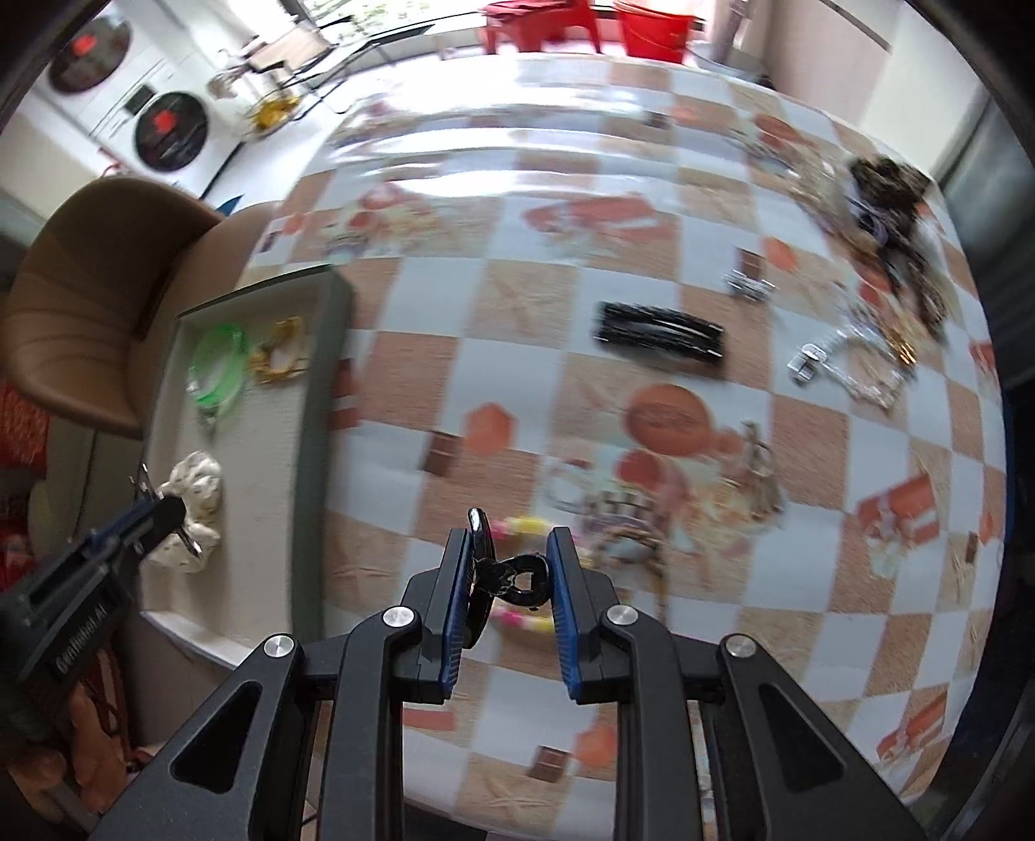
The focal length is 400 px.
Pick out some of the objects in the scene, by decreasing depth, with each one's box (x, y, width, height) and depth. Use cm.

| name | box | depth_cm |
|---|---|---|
| green bracelet | [187, 325, 61, 100] | 28.6 |
| gold bracelet | [249, 316, 57, 68] | 27.3 |
| white scrunchie | [149, 451, 73, 122] | 24.2 |
| grey rectangular tray | [140, 266, 212, 401] | 23.8 |
| colorful beaded bracelet | [491, 516, 101, 117] | 20.4 |

